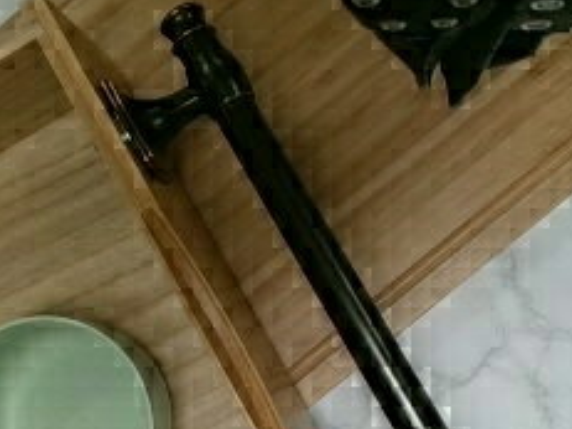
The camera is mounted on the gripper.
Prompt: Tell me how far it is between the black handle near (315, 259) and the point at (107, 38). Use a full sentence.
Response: The estimated distance from the point at (107, 38) to the black handle near (315, 259) is 8.1 inches.

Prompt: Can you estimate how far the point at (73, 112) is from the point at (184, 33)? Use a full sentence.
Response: distance from the point at (184, 33) to the point at (73, 112) is roughly 3.9 inches

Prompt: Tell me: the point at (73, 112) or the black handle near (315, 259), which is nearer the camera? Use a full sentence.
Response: In the comparison between the point at (73, 112) and the black handle near (315, 259), the closer to the camera is the black handle near (315, 259).

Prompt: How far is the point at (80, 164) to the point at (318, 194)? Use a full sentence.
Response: The actual distance between the point at (80, 164) and the point at (318, 194) is close to 5.3 inches.

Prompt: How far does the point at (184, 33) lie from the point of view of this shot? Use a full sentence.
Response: The depth of the point at (184, 33) is 14.8 inches.

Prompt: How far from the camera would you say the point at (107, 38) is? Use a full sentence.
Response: The depth of the point at (107, 38) is 18.2 inches.

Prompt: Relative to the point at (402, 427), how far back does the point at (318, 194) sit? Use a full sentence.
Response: Seen from the camera, the point at (318, 194) lies further off than the point at (402, 427) by about 3.6 inches.

